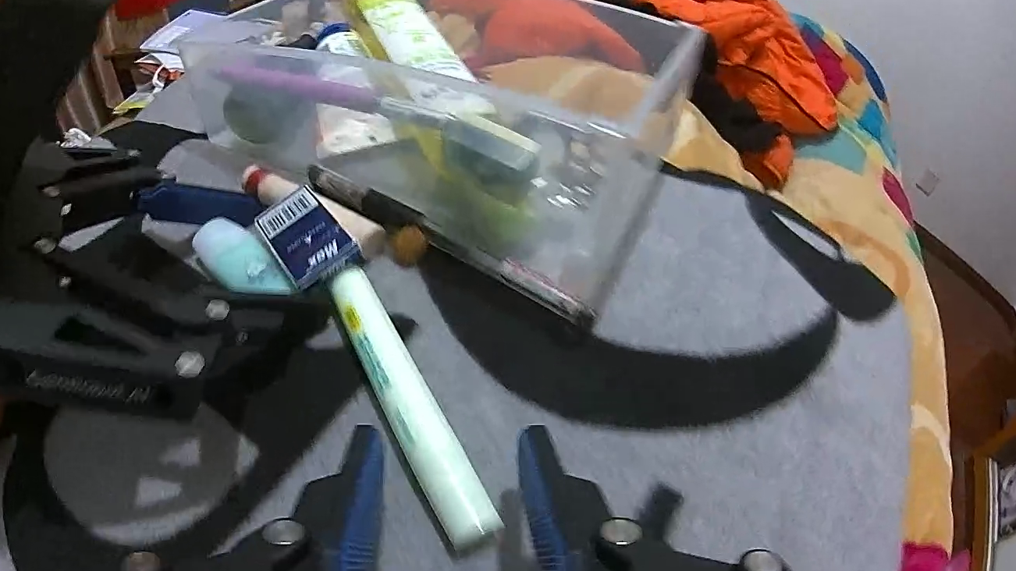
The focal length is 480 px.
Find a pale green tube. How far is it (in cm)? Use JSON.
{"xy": [460, 503], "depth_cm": 12.7}
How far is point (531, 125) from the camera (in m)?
0.139
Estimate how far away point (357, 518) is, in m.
0.090
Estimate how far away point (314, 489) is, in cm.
9.5
